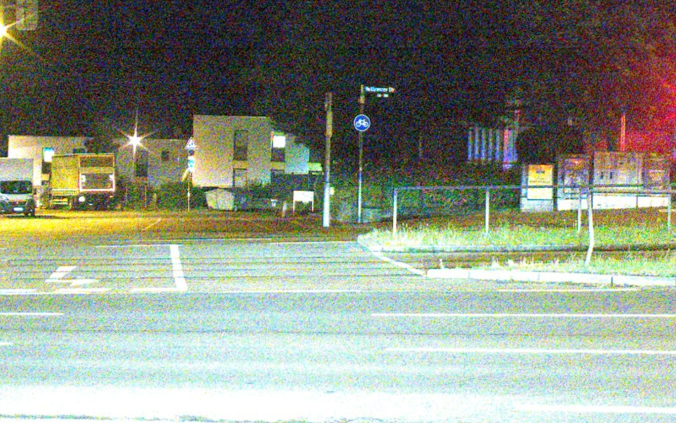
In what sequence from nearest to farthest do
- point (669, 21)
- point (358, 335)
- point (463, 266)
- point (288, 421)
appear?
point (288, 421), point (358, 335), point (463, 266), point (669, 21)

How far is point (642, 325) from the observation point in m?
19.4

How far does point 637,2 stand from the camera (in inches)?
2132

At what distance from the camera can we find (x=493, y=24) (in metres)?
59.2

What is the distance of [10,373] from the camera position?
49.2ft

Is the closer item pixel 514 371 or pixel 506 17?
pixel 514 371

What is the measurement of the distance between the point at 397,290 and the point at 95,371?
354 inches

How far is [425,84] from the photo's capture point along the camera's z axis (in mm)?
58036

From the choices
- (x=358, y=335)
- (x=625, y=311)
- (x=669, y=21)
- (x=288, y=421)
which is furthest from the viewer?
(x=669, y=21)

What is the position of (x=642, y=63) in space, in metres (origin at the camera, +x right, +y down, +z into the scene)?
(7.71, -3.73, 53.96)

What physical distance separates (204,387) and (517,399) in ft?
7.08

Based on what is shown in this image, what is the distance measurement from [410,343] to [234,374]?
264 centimetres

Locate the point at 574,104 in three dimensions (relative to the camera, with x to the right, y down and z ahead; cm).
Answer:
(575, -259, 5179)

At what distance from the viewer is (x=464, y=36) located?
5787 cm

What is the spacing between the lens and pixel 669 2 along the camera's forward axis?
5205 cm

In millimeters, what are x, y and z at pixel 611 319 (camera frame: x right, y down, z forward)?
(2593, 1014, 20202)

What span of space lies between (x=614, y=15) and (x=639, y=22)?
2.18 feet

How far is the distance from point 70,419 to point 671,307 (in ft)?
32.5

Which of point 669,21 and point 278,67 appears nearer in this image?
point 669,21

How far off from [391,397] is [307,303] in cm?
765

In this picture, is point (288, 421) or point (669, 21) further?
point (669, 21)

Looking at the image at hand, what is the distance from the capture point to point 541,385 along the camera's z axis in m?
14.9

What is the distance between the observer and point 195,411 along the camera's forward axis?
43.2 ft
